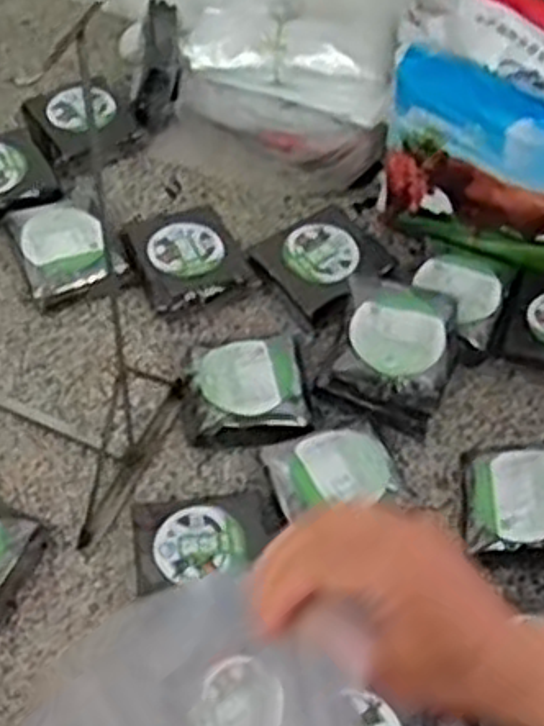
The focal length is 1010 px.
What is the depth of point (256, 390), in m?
1.640
